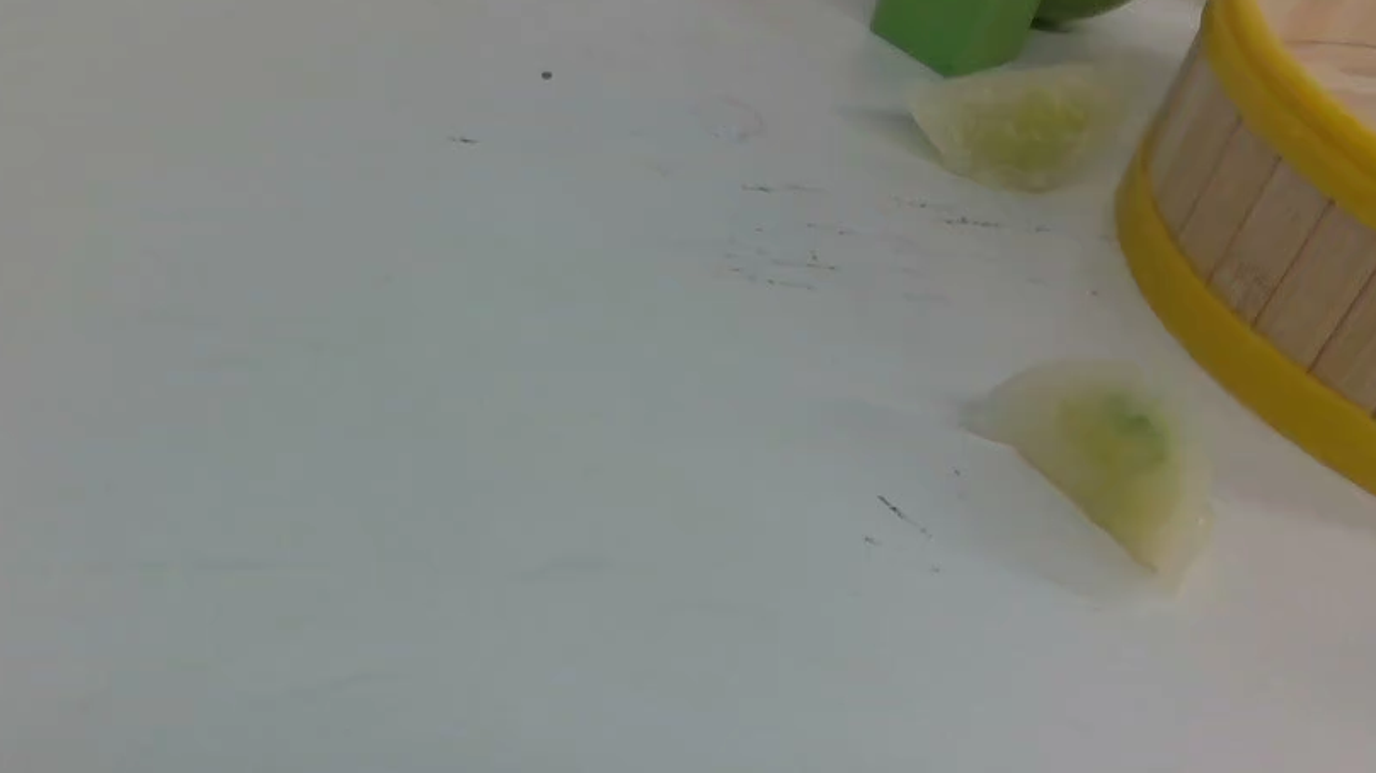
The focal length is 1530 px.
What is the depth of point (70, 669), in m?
0.252
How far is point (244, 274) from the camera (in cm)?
33.8
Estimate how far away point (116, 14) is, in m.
0.411
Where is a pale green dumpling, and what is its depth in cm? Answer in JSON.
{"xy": [1077, 416], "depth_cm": 34.4}
